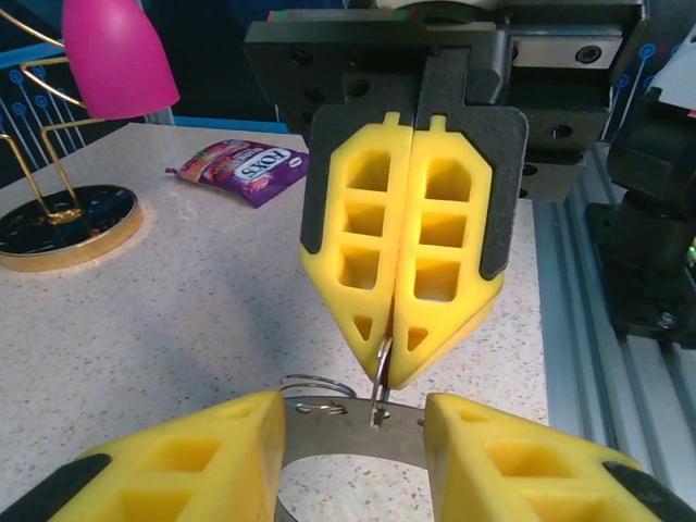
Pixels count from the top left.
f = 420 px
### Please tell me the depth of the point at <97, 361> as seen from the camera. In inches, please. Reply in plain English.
Around 13.1 inches.

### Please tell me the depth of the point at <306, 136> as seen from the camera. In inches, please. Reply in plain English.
Around 5.7 inches.

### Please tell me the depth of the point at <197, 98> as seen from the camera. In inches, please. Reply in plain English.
Around 31.6 inches.

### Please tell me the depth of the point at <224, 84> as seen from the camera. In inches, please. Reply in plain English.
Around 30.2 inches.

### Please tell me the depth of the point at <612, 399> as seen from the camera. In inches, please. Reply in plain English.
Around 11.4 inches.

